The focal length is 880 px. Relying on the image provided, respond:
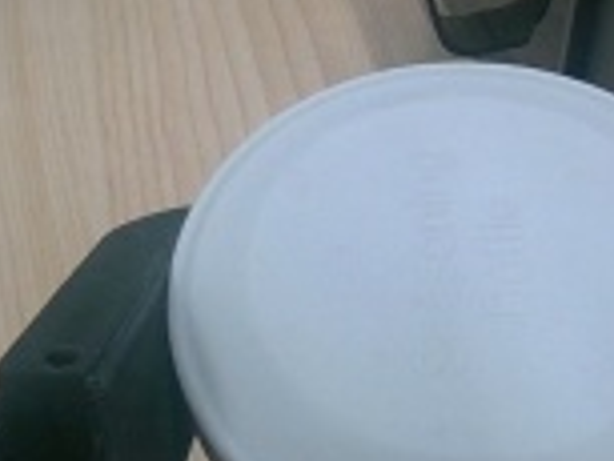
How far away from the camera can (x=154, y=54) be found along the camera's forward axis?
0.40m

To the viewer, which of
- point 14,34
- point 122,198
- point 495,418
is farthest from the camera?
point 14,34

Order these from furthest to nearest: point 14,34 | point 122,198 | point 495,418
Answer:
1. point 14,34
2. point 122,198
3. point 495,418

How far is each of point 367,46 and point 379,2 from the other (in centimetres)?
3.4

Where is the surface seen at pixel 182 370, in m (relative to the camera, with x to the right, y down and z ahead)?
(-0.012, 0.013, 0.084)

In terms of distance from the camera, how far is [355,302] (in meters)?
0.09

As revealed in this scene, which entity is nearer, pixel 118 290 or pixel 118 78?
pixel 118 290

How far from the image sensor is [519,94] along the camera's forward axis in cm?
10.6

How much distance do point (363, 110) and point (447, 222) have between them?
0.071ft

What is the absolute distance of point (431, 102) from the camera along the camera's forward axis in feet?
0.35

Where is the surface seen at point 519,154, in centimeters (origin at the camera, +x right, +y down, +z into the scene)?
(2.4, -0.9, 9.6)

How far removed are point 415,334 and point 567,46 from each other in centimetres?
17.0

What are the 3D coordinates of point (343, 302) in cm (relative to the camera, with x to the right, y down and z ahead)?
(0.4, 0.7, 8.6)

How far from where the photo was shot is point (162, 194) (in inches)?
13.37

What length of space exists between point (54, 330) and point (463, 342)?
0.122 feet

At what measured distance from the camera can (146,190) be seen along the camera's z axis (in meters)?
0.34

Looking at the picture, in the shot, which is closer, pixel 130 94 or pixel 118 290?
pixel 118 290

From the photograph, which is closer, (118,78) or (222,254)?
(222,254)

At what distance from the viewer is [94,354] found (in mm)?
73

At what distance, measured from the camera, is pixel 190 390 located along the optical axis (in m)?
0.08

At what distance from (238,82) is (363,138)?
28.5 centimetres

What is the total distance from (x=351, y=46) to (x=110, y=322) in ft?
1.04

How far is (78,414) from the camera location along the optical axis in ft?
0.23
